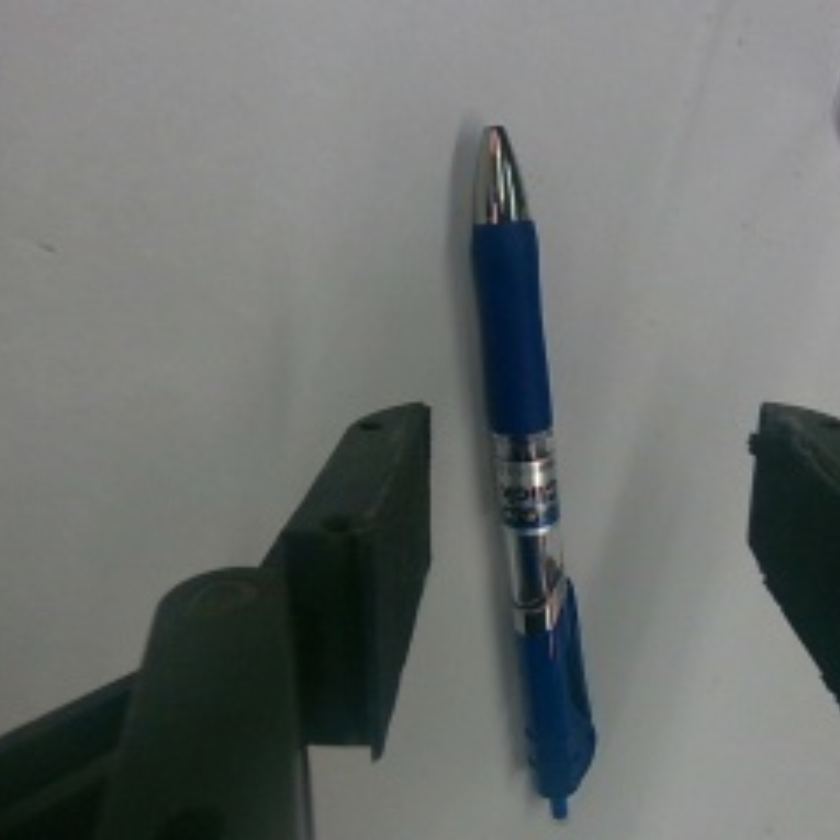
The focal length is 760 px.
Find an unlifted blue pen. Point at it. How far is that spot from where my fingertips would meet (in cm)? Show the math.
Where the fingertips would meet: pixel (583, 463), depth: about 11.2 cm
Unlifted blue pen: pixel (523, 449), depth: about 14.0 cm
Forward = object depth - fingertip depth = 14.0 - 11.2 = 2.8 cm
Right of the fingertips: about -0.9 cm
Down from the fingertips: about -0.1 cm
Distance = sqrt(forward^2 + right^2 + down^2) = sqrt(2.8^2 + (-0.9)^2 + (-0.1)^2) = 2.9 cm
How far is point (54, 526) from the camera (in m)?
0.122
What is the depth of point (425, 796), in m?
0.165
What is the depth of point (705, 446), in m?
0.171
